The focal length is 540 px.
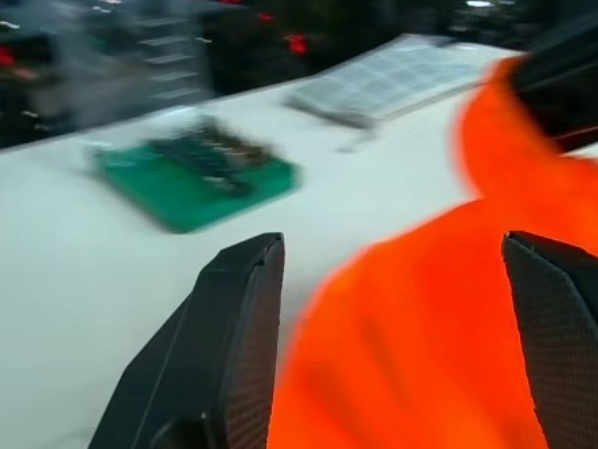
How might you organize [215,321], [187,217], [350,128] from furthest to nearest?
1. [350,128]
2. [187,217]
3. [215,321]

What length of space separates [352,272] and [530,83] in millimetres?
115

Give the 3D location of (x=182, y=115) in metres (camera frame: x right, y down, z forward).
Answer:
(-0.100, -0.094, 0.471)

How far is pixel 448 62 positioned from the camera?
607 millimetres

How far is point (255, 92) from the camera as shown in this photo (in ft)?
2.13

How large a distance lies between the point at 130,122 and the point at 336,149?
0.17 m

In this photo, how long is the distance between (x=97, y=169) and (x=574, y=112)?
417 millimetres

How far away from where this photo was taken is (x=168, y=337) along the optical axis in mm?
71

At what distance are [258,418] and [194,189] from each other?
323 mm

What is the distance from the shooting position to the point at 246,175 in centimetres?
39.4

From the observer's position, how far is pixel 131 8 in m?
0.42

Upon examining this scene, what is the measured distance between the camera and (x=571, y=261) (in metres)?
0.08

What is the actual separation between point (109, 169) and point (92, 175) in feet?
0.12

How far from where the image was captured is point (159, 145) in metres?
0.45

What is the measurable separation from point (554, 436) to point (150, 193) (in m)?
0.35

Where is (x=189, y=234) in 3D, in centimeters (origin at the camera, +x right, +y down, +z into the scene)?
(-7.1, 0.6, 36.1)

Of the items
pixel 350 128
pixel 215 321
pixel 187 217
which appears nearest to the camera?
pixel 215 321

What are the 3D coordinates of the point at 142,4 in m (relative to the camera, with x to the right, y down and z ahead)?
(-0.122, -0.172, 0.427)

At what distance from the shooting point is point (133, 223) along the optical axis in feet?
1.25

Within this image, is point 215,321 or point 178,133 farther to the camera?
point 178,133

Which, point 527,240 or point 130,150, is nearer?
point 527,240

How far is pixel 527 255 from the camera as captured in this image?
8.9 centimetres

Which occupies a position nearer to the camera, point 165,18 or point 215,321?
point 215,321
